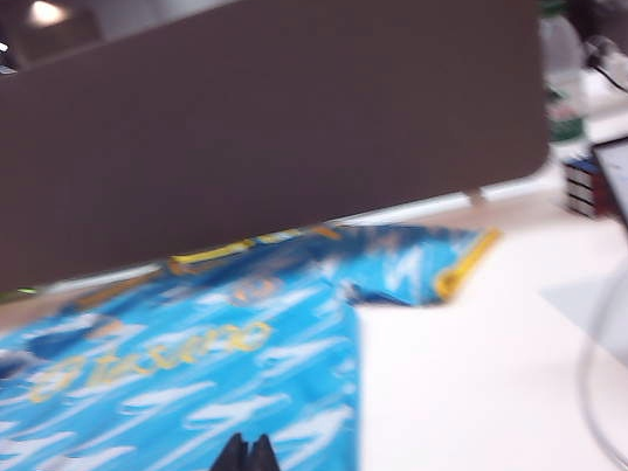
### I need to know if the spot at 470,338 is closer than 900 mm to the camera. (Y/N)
Y.

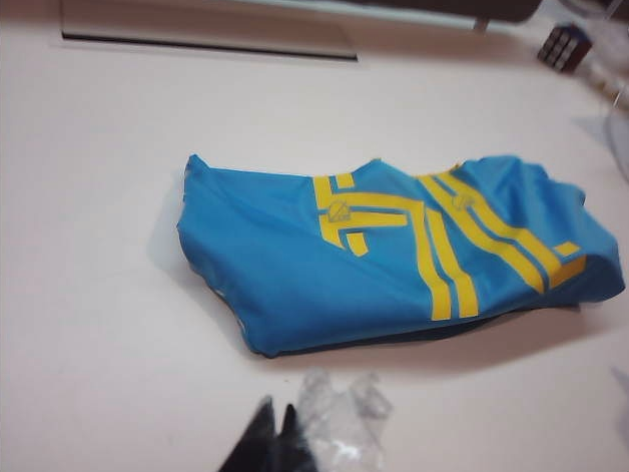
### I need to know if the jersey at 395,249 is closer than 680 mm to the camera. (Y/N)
Y.

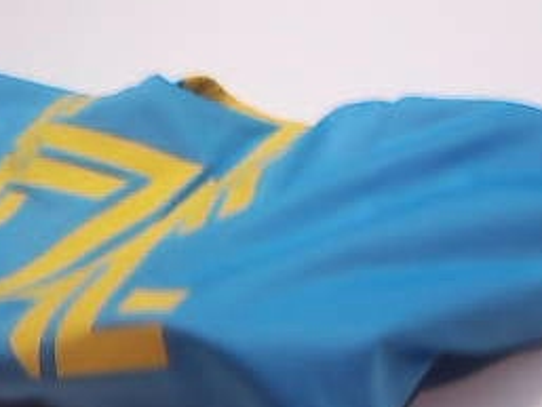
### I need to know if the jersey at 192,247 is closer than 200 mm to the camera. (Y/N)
N.

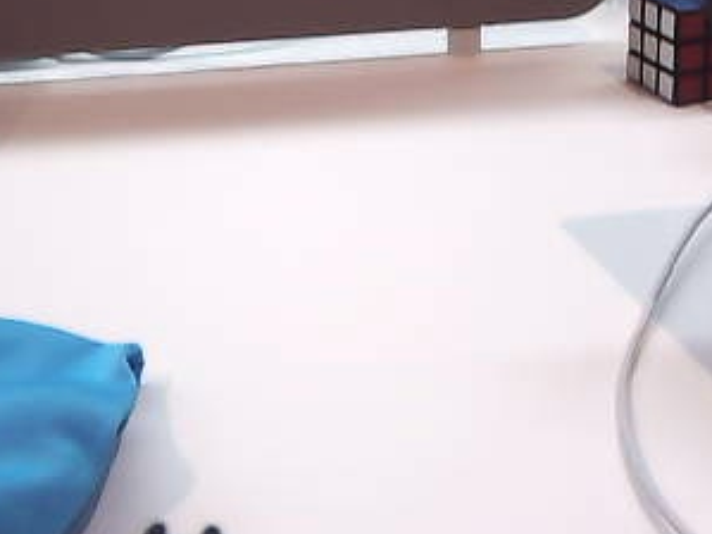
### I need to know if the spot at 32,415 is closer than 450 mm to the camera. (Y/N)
Y.

